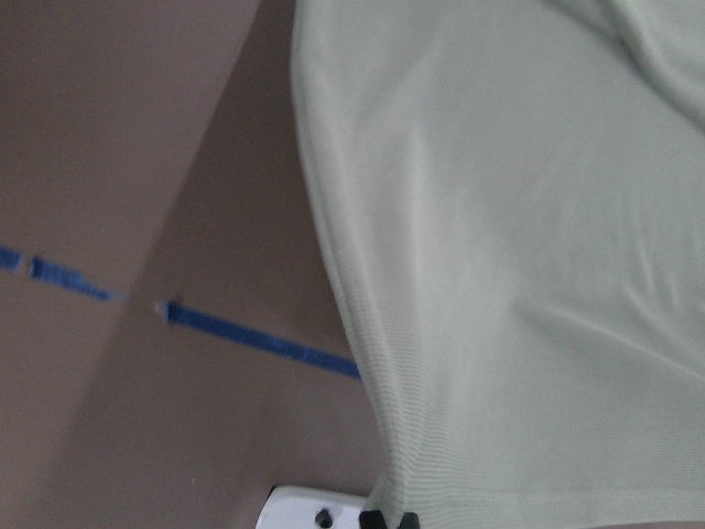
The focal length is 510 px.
point (53, 367) range from camera (mm):
274
point (684, 81) distance to camera (mm):
407
point (631, 85) z-depth (mm):
389
point (154, 204) z distance from camera (mm):
282
farther-by point (648, 160) vs point (381, 495) (mm):
224
point (577, 125) camera range (mm):
376
spatial distance point (154, 204) to point (53, 367) (mm):
103
